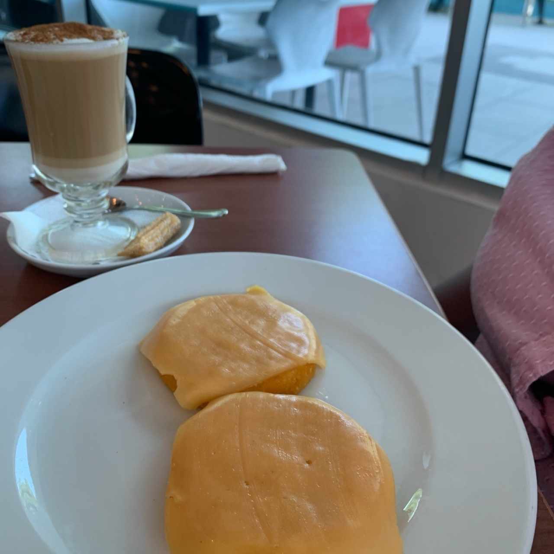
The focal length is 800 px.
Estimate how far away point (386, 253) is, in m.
0.52
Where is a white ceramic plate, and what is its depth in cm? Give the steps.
Pixel: (137, 216)
Edges: (11, 247), (192, 219)
Span in the image = √((192 − 11)² + (247 − 219)²) = 183 px
Real span ≈ 12.4 cm
Distance from the camera = focal length × real span ÷ span in the image = 800 × 12.4 ÷ 183 = 54.2 cm
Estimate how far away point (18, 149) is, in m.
0.66
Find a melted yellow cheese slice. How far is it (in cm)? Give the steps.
Pixel: (233, 346)
Edges: (140, 349), (320, 343)
Span in the image = √((320 − 140)² + (349 − 343)²) = 180 px
Real span ≈ 9.4 cm
Distance from the camera = focal length × real span ÷ span in the image = 800 × 9.4 ÷ 180 = 41.8 cm
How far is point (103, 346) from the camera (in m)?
0.43
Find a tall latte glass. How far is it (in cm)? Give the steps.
Pixel: (77, 130)
Edges: (66, 23), (91, 262)
Span in the image = √((91 − 66)² + (262 − 23)²) = 240 px
Real span ≈ 15.3 cm
Distance from the camera = focal length × real span ÷ span in the image = 800 × 15.3 ÷ 240 = 51.0 cm
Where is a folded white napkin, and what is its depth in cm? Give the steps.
Pixel: (202, 165)
Edges: (129, 167), (284, 162)
Span in the image = √((284 − 129)² + (167 − 162)²) = 155 px
Real span ≈ 12.1 cm
Distance from the camera = focal length × real span ÷ span in the image = 800 × 12.1 ÷ 155 = 62.5 cm
